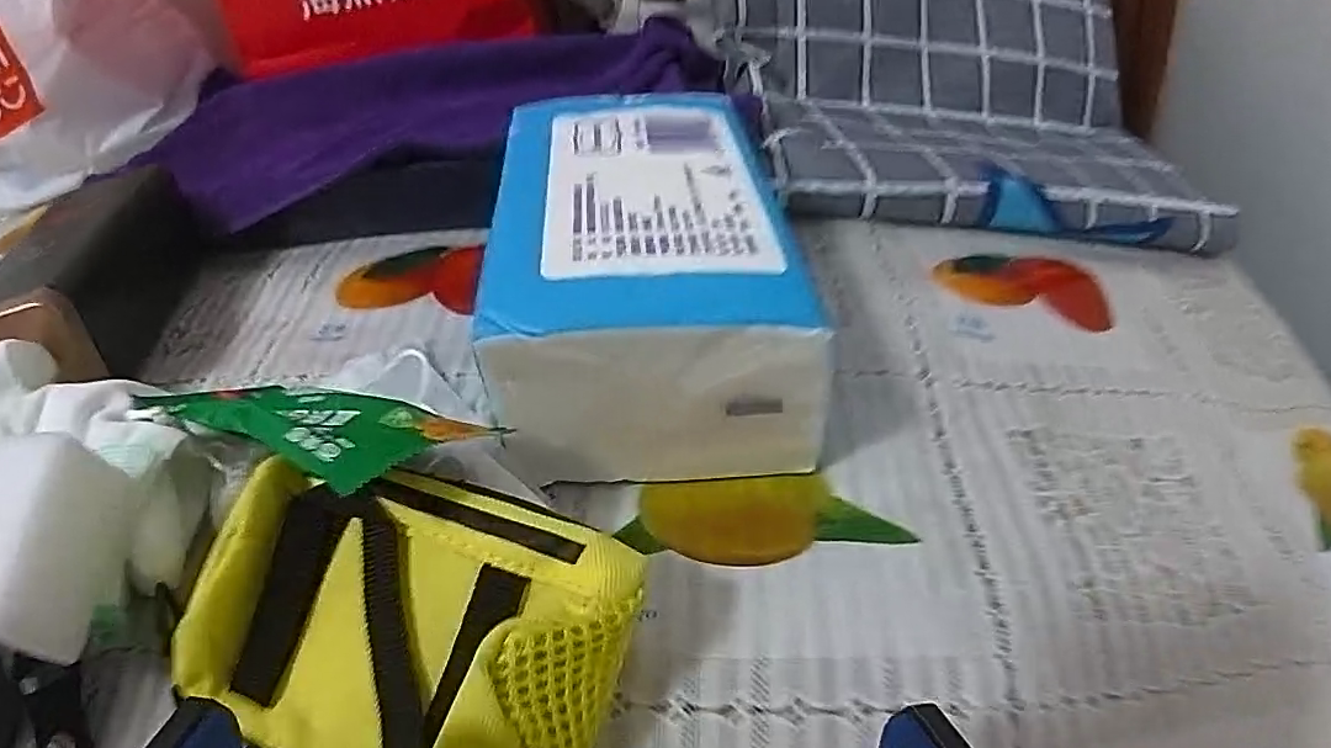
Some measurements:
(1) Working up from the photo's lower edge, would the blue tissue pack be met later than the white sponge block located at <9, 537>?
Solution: Yes.
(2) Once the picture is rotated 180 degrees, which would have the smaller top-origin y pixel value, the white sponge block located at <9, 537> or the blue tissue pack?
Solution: The white sponge block.
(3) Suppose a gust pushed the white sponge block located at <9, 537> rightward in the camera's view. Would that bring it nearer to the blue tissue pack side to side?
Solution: Yes.
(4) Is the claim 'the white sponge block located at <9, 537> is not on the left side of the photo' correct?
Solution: No.
